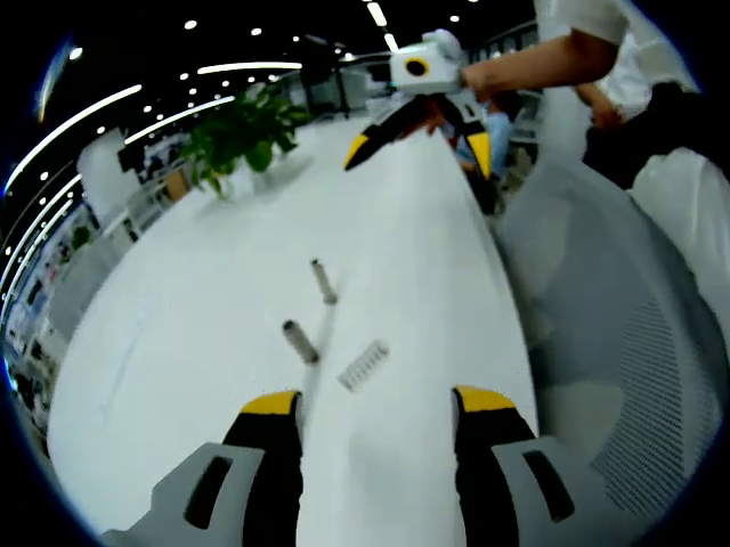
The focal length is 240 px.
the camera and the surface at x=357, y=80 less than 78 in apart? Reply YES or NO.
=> NO
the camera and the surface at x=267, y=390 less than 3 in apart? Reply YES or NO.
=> NO
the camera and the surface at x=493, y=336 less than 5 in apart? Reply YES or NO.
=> NO
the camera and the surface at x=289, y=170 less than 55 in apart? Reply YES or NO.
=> YES
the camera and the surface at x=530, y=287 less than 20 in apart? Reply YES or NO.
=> YES
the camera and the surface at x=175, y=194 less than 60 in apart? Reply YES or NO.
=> NO
